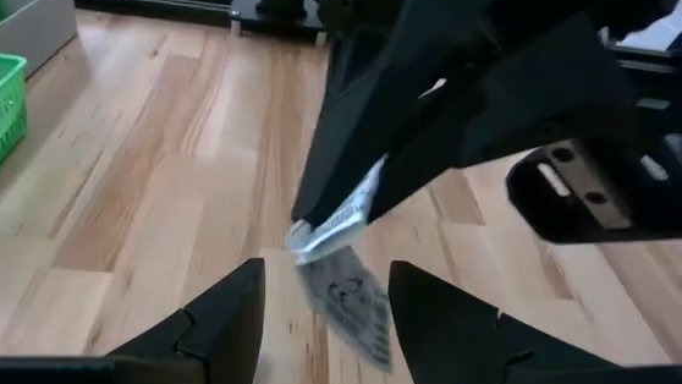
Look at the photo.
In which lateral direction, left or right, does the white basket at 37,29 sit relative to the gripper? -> left
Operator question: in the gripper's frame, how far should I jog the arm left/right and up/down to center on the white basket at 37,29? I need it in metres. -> left 0.253 metres, up 0.093 metres
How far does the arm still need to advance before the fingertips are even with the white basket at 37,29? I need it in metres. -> 0.309 metres
